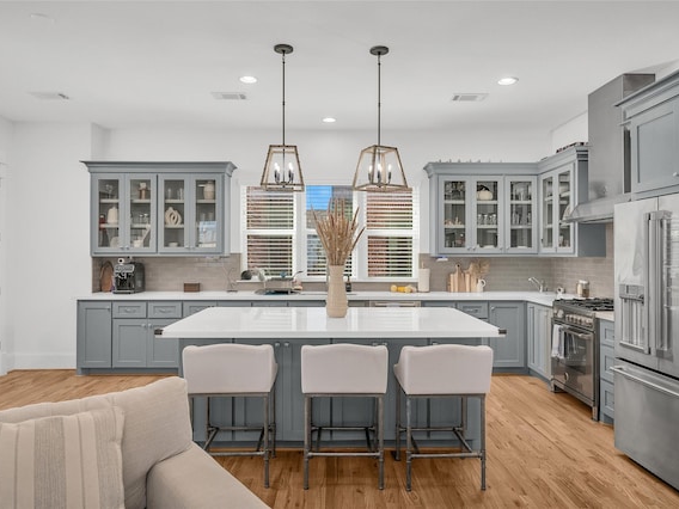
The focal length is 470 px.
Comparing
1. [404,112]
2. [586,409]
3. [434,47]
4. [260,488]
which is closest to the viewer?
[260,488]

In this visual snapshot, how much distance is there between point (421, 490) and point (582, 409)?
2424 mm

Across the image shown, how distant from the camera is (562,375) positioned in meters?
4.78

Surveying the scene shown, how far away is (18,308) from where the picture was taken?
5.88 meters

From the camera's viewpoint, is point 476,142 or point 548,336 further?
point 476,142

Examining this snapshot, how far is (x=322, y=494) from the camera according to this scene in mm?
2837

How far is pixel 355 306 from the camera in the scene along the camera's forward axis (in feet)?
18.8

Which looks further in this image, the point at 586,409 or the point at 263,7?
the point at 586,409

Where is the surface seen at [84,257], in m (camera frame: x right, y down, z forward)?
(-3.24, 0.04, 5.95)

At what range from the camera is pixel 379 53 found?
3828 millimetres

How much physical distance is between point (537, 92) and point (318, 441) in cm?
402

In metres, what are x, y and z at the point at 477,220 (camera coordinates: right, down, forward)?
(1.80, -0.44, 6.13)

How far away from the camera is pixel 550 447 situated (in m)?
3.58

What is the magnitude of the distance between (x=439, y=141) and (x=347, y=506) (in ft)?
16.2

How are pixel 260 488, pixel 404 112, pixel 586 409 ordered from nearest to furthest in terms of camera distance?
pixel 260 488
pixel 586 409
pixel 404 112

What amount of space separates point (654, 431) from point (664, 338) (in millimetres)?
622

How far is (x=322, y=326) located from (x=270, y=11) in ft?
7.19

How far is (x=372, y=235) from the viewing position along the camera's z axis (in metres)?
6.48

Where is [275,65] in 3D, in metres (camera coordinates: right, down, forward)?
(-0.56, -1.66, 4.12)

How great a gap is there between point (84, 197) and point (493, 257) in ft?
17.6

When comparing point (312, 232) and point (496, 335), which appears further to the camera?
point (312, 232)

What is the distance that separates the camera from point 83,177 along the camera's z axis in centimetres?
594

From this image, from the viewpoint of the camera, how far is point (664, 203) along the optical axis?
116 inches
